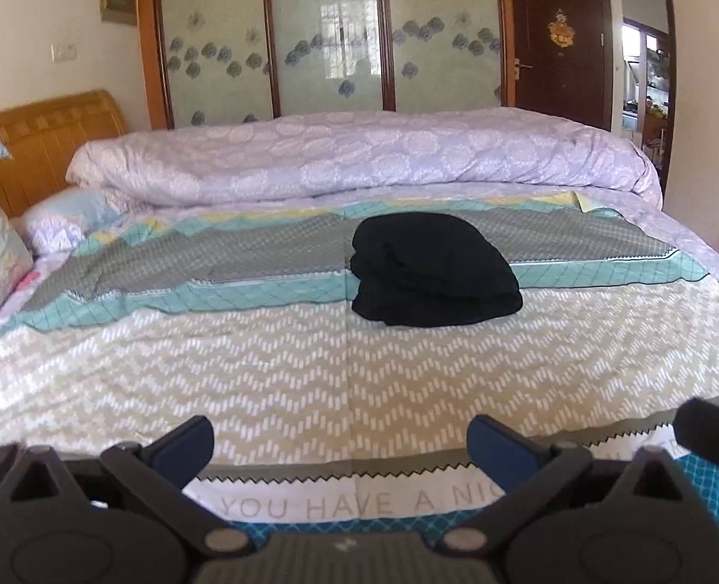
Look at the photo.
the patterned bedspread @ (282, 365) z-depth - 17.6 inches
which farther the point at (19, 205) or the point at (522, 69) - the point at (522, 69)
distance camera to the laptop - not in view
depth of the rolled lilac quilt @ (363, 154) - 42.8 inches
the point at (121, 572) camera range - 1.7 inches
